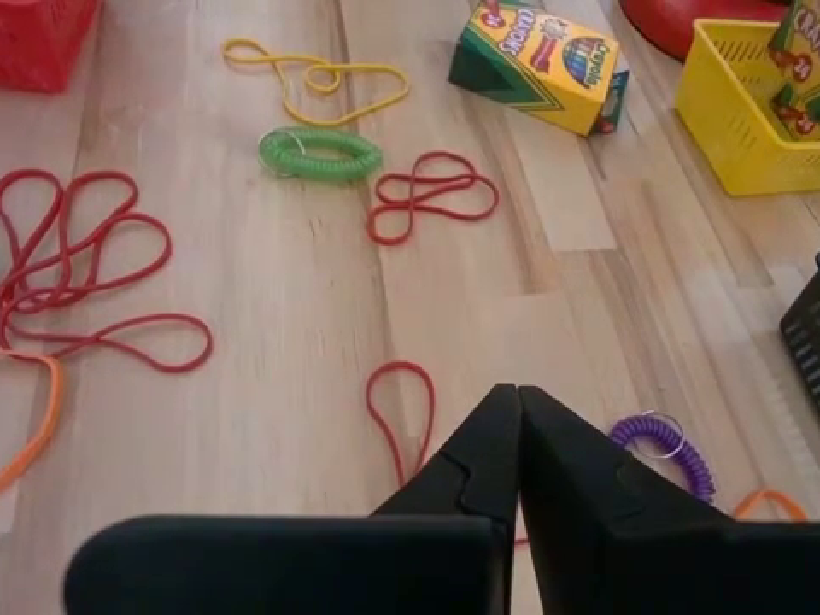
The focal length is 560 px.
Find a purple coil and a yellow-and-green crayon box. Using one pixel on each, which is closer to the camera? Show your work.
Purple coil: pixel (634, 427), depth ≈ 25.3 cm
Yellow-and-green crayon box: pixel (535, 60), depth ≈ 34.0 cm
Depths: 25.3 < 34.0
Closer: purple coil
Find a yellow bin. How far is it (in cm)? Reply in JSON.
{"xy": [762, 164], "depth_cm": 32.9}
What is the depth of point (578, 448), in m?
0.076
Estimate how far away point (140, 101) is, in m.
0.291
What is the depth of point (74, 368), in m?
0.217
